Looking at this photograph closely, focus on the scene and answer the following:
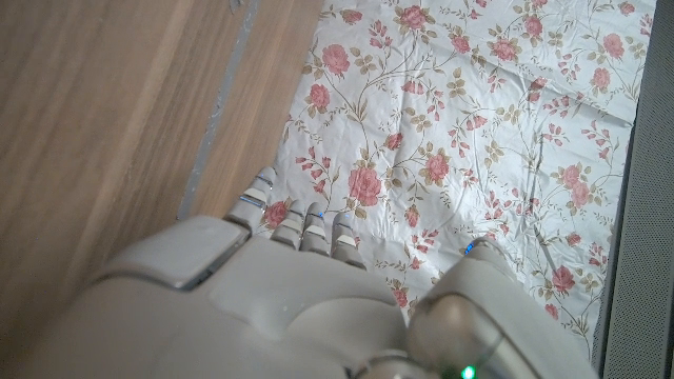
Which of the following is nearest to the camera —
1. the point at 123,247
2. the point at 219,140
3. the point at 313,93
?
the point at 123,247

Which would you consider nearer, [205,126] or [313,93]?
[205,126]

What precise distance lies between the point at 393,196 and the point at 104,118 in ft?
1.618

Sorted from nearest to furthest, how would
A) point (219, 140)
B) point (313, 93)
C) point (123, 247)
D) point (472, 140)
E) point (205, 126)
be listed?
1. point (123, 247)
2. point (205, 126)
3. point (219, 140)
4. point (313, 93)
5. point (472, 140)

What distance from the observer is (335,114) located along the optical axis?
0.534 metres

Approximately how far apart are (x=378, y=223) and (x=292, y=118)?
291mm

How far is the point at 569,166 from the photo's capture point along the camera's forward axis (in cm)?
59.6

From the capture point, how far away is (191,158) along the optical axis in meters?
0.209

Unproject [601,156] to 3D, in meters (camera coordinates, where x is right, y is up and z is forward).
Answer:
(0.673, 0.099, 0.605)

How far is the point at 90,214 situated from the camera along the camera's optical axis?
132 mm

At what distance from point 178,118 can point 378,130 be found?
0.434m

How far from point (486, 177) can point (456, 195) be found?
0.092 m

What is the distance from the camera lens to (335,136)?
1.744 feet

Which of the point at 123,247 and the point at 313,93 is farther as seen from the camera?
the point at 313,93

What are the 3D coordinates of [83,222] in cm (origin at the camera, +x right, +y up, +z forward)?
(-14.3, -1.3, 12.9)

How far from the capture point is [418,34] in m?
0.557

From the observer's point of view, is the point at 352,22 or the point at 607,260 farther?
the point at 607,260

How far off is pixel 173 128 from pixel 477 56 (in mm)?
665

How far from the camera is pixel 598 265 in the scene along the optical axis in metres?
0.594

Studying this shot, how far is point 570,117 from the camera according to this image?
1.984 ft

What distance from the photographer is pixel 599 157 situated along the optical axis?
1.984 feet

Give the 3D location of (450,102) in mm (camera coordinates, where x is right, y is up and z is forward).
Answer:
(265, 215, 573)

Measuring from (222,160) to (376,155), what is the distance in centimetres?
35.7
